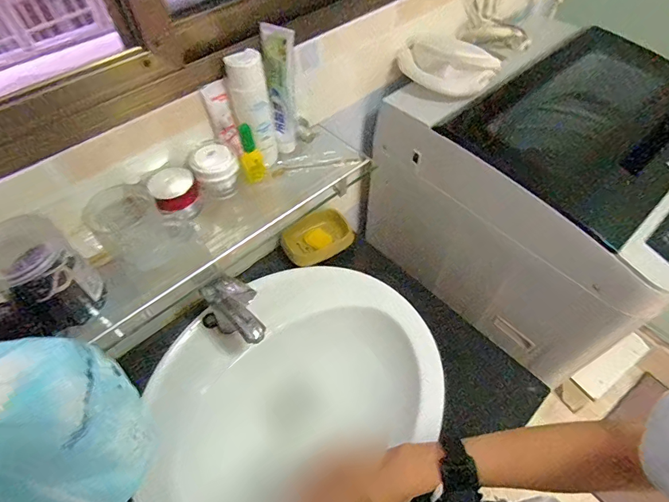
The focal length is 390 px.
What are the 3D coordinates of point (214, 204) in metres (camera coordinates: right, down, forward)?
(-0.184, -0.072, 0.606)

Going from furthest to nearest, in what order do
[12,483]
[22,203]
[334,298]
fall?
[334,298]
[22,203]
[12,483]

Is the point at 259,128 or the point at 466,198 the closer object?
the point at 259,128

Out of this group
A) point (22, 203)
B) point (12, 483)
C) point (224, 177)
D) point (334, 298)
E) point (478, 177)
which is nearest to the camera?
point (12, 483)

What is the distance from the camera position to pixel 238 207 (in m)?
0.650

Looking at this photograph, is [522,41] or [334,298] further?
[522,41]

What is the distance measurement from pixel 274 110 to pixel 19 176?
337 mm

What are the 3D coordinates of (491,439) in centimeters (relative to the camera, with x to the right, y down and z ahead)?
(16.7, 20.0, 41.7)

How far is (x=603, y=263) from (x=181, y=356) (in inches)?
27.78

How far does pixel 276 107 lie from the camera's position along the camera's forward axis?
0.606 m

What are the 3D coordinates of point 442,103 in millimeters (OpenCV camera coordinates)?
(202, -275, 737)

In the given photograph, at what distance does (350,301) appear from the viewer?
0.776m

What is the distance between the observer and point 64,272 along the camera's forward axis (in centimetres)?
42.8

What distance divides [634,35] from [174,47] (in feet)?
3.531

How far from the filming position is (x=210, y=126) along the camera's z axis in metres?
0.570

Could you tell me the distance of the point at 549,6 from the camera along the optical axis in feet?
3.337

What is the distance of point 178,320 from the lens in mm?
723

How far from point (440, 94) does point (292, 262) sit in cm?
43.9

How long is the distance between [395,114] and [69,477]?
714mm

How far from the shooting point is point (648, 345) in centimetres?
144.6

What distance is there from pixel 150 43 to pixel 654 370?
73.72 inches

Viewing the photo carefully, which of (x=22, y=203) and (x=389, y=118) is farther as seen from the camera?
(x=389, y=118)

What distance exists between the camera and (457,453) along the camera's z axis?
15.99 inches
